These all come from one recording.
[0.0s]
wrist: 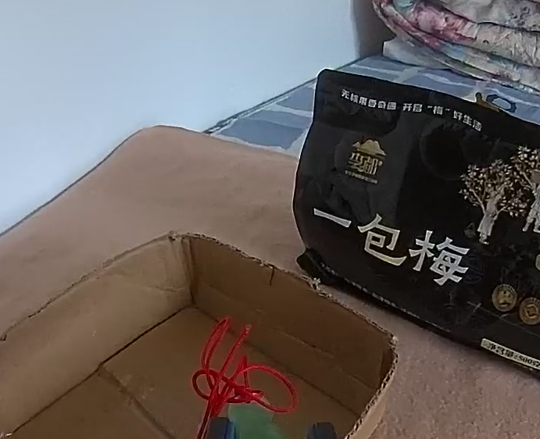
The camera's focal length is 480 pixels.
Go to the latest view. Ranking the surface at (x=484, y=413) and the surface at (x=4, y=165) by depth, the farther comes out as the surface at (x=4, y=165).
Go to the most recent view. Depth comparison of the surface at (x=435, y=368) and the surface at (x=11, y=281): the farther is the surface at (x=11, y=281).
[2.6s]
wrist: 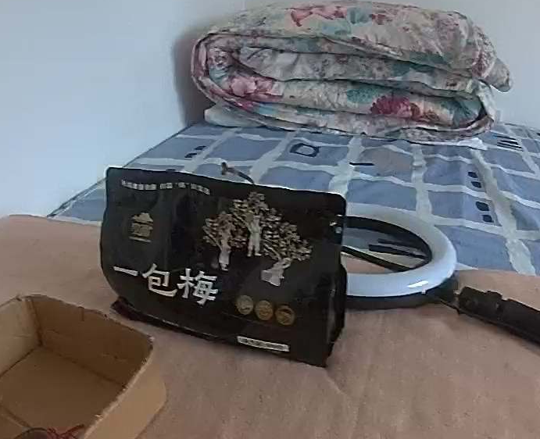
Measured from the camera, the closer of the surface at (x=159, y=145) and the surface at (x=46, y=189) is the surface at (x=46, y=189).
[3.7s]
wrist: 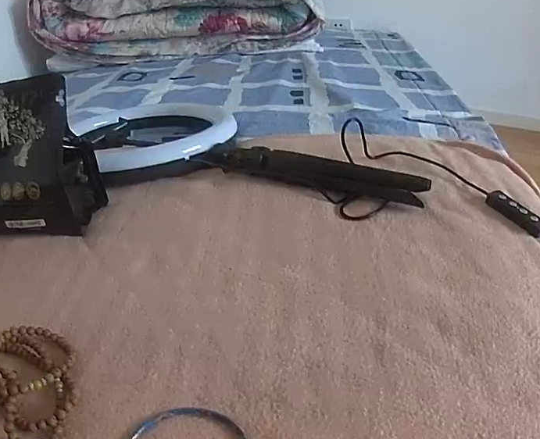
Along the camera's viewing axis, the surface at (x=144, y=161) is 19 inches out.
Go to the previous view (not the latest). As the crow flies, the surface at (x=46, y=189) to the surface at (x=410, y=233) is 23 inches.
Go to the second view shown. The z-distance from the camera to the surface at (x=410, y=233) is 24 inches.
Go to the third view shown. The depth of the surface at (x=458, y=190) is 19 inches.
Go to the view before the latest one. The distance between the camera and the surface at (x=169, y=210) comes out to 17 inches.
